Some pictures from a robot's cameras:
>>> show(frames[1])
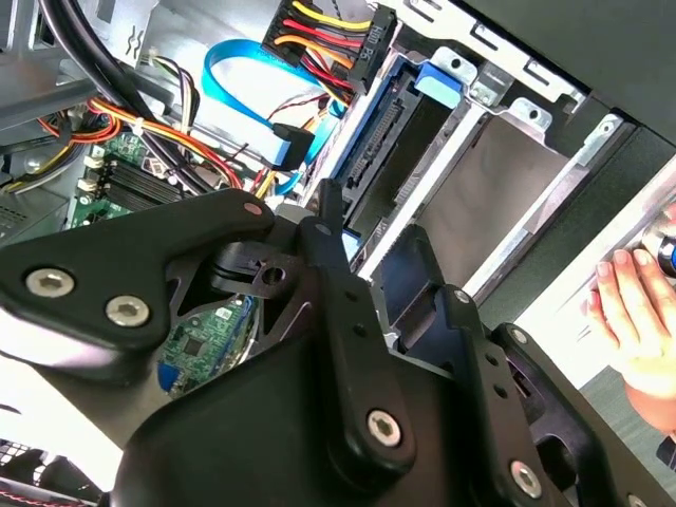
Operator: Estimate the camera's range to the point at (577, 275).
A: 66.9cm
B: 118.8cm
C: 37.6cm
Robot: C
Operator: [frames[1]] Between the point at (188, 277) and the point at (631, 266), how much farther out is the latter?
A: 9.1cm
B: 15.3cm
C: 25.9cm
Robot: C
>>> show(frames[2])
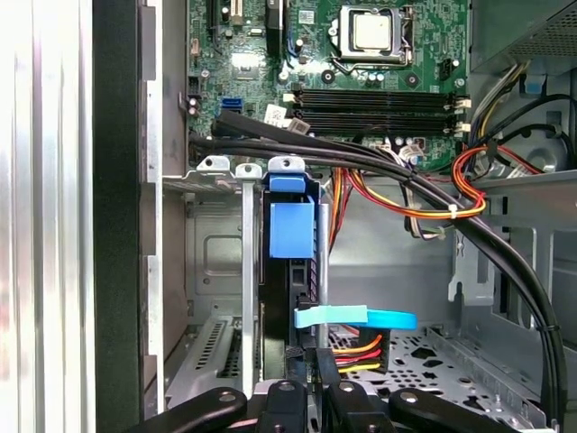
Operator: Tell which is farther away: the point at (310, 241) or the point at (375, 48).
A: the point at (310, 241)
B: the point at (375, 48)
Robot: B
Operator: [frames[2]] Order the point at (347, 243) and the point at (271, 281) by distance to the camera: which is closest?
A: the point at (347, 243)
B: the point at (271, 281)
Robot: B
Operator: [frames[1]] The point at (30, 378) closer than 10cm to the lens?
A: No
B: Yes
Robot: B
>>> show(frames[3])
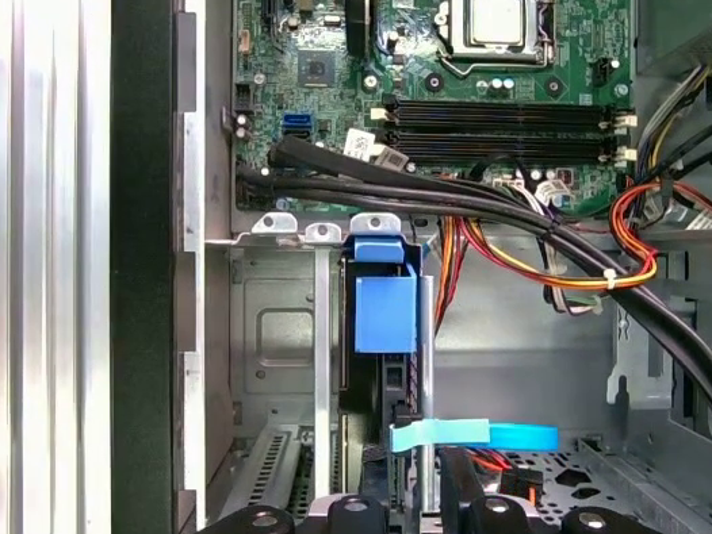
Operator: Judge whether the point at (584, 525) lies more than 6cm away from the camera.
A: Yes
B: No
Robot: A
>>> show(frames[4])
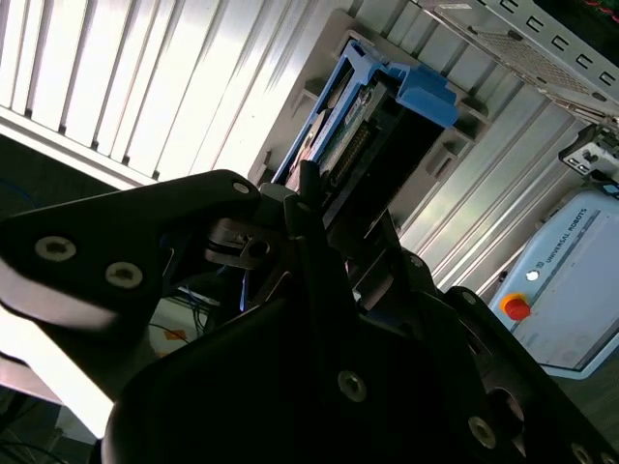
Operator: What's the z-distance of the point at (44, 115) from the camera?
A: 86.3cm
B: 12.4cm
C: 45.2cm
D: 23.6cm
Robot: C
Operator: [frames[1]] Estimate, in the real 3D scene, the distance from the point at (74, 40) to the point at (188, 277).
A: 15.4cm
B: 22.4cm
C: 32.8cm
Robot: A
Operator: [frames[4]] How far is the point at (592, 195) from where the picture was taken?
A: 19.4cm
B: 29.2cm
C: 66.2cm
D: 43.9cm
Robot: D
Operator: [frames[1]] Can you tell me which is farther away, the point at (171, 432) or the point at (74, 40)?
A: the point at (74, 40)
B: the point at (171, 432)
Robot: A
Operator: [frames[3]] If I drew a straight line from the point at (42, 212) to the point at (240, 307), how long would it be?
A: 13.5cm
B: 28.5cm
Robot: A
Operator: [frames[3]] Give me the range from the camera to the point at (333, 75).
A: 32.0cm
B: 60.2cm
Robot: A
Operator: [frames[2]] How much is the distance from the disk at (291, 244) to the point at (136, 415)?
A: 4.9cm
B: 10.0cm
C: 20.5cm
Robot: B
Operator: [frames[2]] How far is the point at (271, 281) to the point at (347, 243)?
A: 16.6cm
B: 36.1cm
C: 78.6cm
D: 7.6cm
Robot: A
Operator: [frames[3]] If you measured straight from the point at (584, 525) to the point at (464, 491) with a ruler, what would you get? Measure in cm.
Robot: 2.6cm
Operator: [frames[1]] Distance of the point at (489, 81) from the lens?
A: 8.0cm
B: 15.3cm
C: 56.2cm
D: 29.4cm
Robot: B
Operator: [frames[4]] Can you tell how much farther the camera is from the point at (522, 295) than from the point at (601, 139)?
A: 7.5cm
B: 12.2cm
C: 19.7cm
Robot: C
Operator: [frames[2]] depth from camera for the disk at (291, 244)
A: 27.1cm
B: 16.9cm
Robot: B
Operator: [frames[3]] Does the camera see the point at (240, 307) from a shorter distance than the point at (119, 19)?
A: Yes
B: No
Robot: B
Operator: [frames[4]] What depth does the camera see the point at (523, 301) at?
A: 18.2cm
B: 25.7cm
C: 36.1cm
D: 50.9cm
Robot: D
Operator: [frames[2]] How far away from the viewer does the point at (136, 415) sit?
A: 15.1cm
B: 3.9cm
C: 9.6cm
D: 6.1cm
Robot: A
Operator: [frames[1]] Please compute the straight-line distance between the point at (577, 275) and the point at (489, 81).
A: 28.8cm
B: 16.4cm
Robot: A
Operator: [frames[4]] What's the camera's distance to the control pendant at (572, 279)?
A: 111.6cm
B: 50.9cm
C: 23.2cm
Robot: B
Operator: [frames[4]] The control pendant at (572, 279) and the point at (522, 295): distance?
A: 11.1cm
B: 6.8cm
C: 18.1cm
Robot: B
